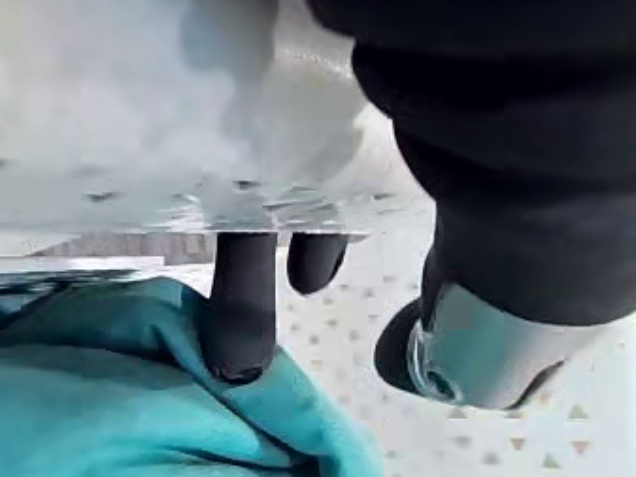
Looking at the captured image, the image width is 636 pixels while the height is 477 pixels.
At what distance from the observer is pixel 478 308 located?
93 millimetres

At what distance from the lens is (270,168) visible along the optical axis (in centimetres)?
9.2

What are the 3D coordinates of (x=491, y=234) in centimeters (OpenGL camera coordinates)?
(2.2, 0.1, -7.6)

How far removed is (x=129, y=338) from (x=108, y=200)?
77mm

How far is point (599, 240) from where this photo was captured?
71 mm

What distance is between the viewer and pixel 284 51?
8.0 cm

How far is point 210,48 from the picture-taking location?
0.071 meters

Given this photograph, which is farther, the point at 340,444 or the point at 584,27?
the point at 340,444

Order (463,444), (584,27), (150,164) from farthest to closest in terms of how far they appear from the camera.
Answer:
(463,444) > (150,164) > (584,27)

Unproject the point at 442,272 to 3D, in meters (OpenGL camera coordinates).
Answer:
(0.020, -0.005, -0.094)

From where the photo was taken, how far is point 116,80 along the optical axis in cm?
6.3

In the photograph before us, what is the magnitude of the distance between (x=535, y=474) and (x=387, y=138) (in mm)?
145

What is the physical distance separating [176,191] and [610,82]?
57 mm

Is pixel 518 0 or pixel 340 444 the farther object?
pixel 340 444

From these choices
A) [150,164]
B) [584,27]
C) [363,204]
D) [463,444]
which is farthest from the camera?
[463,444]

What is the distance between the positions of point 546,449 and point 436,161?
0.508 feet

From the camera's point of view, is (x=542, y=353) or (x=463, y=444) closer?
(x=542, y=353)

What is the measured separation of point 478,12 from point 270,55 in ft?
0.110

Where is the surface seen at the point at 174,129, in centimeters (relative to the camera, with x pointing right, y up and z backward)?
(-1.9, 1.4, -7.2)

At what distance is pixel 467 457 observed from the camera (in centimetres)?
19.8

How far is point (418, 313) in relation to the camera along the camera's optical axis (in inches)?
4.51

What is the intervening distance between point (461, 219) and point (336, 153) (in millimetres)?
29

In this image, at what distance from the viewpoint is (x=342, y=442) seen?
5.48 inches
